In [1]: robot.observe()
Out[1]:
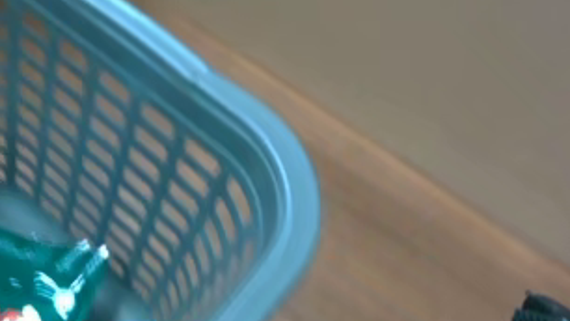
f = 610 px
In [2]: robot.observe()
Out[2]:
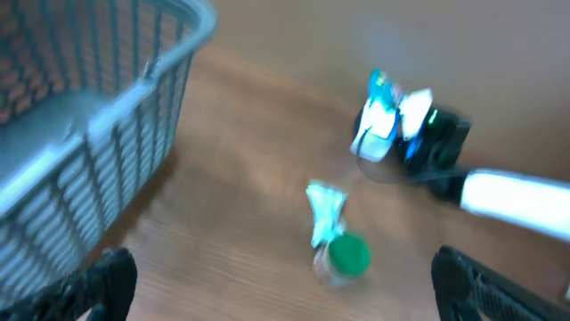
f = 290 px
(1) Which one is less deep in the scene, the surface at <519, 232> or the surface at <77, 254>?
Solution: It looks like the surface at <77, 254> is nearer.
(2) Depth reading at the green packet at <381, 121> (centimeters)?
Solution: Roughly 68.2 cm.
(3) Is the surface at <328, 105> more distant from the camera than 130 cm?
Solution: No
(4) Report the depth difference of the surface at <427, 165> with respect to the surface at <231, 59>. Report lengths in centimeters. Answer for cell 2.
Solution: Just about -29.1 cm.
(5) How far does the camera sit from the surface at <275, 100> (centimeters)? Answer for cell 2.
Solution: Looks like 73.5 cm.
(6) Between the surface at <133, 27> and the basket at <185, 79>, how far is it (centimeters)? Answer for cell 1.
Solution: The distance is about 4.5 cm.
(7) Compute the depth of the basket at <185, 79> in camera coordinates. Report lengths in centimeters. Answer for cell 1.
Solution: Its depth is about 33.3 cm.
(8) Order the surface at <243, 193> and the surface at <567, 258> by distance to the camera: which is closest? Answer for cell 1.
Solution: That would be the surface at <243, 193>.
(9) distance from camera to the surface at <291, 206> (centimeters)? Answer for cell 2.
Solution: 56.4 cm or so.
